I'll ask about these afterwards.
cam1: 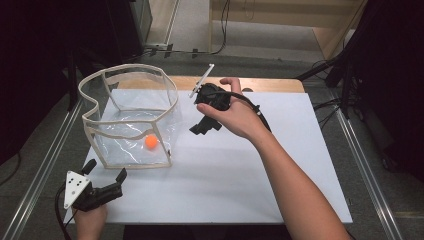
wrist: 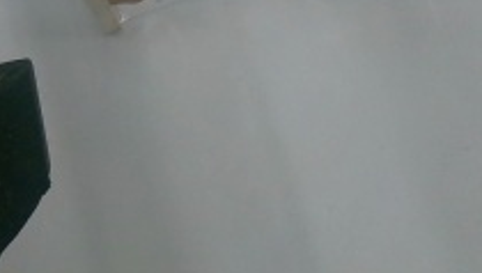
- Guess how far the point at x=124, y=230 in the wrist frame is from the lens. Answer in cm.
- Approximately 26.7 cm.
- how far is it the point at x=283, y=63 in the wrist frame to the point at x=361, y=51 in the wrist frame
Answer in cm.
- Approximately 4.4 cm.
